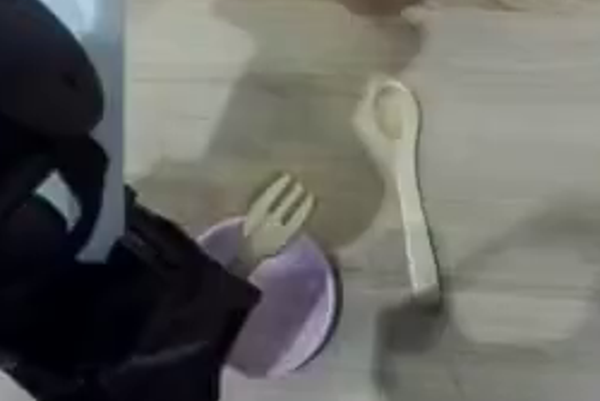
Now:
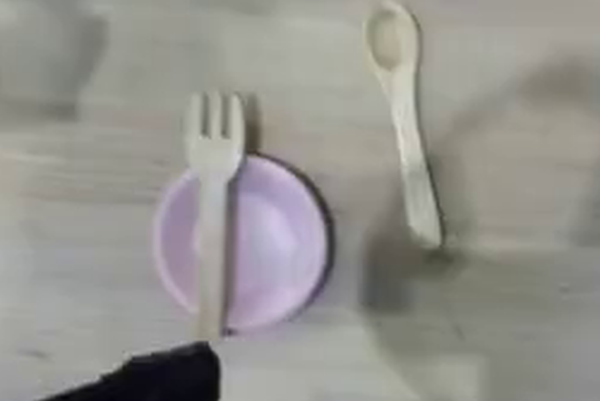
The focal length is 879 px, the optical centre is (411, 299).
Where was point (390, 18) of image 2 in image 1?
[391, 94]
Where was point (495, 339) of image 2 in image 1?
[490, 388]
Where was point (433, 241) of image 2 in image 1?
[432, 294]
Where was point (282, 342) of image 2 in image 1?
[291, 393]
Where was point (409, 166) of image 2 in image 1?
[409, 225]
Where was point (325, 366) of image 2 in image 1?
out of view
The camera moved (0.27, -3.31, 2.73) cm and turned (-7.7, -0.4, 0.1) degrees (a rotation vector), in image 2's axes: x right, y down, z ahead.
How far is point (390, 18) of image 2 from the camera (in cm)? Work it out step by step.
Same point in image 1: (391, 94)
Lens distortion: small
With the camera's turn undone = (391, 94) rotated by (7.7, 0.4, -0.1) degrees = (396, -35)
Disparity in y = -35 - 18 = -53 px
Pixels from centre = -35 - 299 = -334 px
Depth = (focal length · move down - pixels from centre · move ahead) / disparity = (879 · (-3.31) - (-334) · 2.73) / (-53) = (-2909.49 - (-911.82)) / (-53) = -1997.67 / (-53) = 37.7 cm
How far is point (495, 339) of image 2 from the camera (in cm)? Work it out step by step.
Same point in image 1: (490, 388)
Lens distortion: small
With the camera's turn undone = (490, 388) rotated by (7.7, 0.4, -0.1) degrees = (496, 269)
Disparity in y = 269 - 339 = -70 px
Pixels from centre = 269 - 299 = -30 px
Depth = (focal length · move down - pixels from centre · move ahead) / disparity = (879 · (-3.31) - (-30) · 2.73) / (-70) = (-2909.49 - (-81.9)) / (-70) = -2827.59 / (-70) = 40.4 cm
